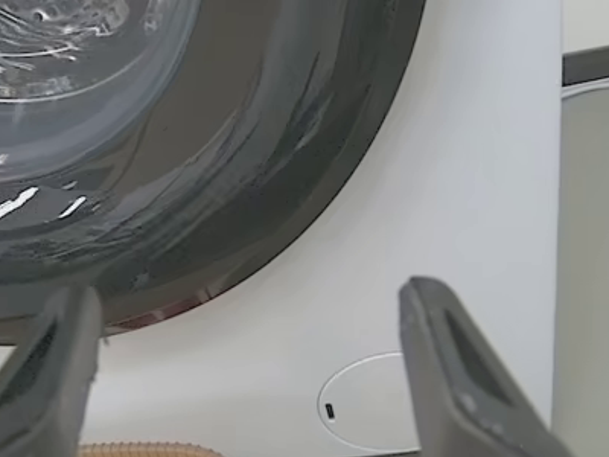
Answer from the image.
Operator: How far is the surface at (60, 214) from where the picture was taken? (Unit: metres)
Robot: Approx. 0.391 metres
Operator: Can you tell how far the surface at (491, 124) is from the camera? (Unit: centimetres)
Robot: Approx. 39.0 centimetres
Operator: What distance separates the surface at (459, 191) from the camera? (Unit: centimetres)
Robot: Approx. 41.8 centimetres
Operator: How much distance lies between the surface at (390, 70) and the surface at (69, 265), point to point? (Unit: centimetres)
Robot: Approx. 20.4 centimetres
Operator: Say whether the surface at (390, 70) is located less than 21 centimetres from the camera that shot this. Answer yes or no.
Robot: No
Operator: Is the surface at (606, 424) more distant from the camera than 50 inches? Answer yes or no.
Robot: No
